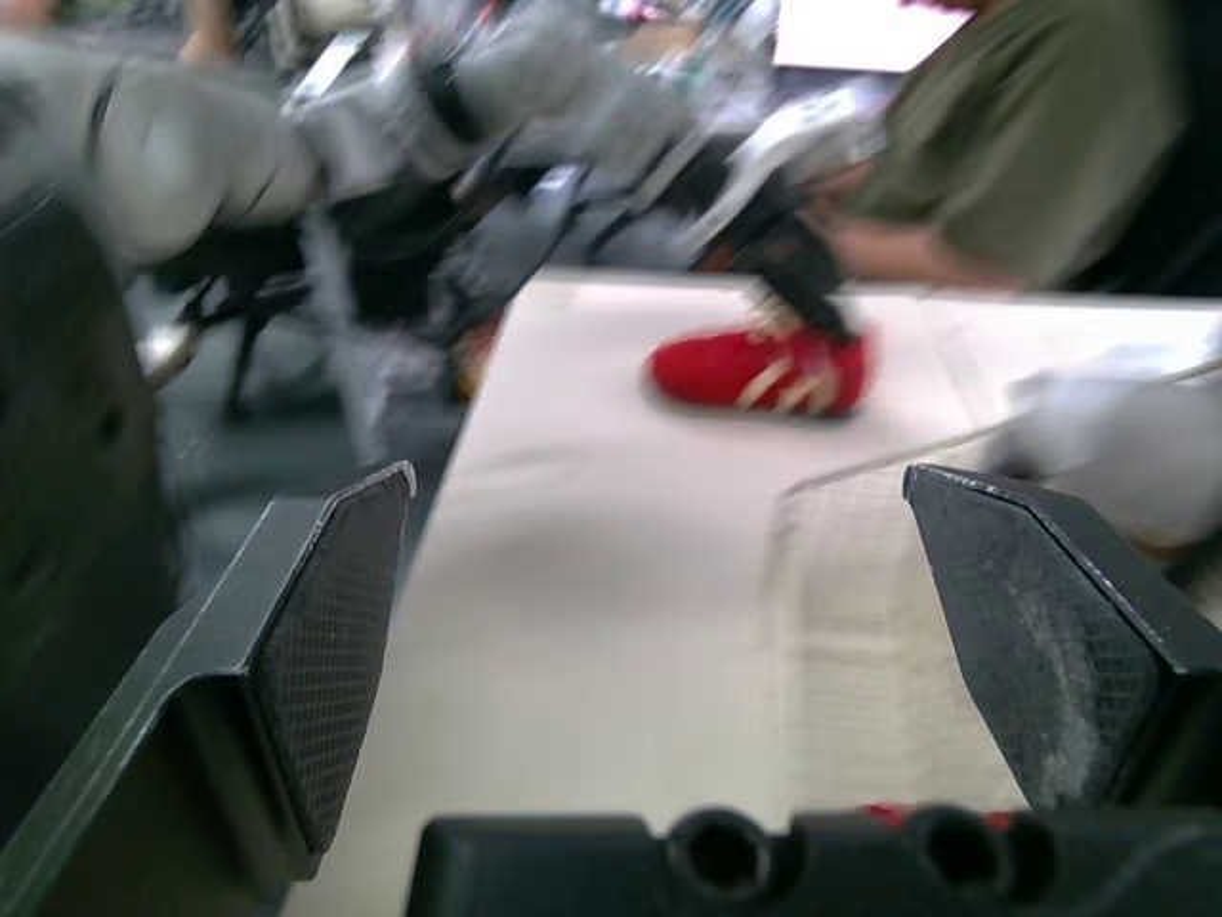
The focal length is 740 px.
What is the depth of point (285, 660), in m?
0.065
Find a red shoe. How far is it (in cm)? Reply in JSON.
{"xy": [783, 367], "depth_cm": 49.1}
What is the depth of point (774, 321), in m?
0.497
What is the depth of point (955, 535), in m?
0.092
